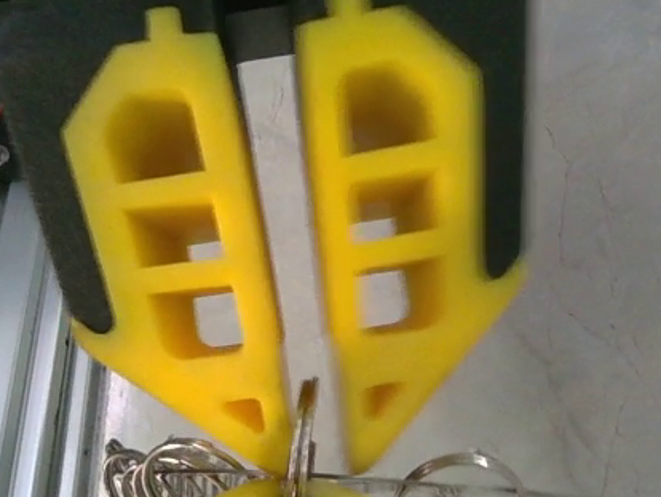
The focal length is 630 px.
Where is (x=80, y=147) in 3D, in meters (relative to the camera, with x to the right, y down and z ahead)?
(-0.030, -0.012, 0.074)

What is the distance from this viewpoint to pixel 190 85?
0.074 m

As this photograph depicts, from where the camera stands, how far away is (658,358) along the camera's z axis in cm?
28.8

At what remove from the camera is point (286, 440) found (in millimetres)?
86

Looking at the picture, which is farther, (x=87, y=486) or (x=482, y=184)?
(x=87, y=486)

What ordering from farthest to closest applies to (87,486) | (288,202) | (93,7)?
(288,202) > (87,486) > (93,7)

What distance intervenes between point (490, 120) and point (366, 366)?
0.115 feet

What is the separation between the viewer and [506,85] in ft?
0.253

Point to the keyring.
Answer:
[304,432]

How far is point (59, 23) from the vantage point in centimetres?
7.2

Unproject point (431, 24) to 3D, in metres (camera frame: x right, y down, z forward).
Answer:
(0.012, -0.026, 0.074)

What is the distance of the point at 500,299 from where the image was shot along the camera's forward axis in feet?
0.277

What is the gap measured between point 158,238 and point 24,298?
252 millimetres

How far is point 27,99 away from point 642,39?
1.305ft

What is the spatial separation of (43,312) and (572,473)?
0.250 meters

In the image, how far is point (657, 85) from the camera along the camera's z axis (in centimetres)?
37.0

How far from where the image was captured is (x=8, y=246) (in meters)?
0.313

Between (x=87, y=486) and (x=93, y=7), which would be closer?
(x=93, y=7)
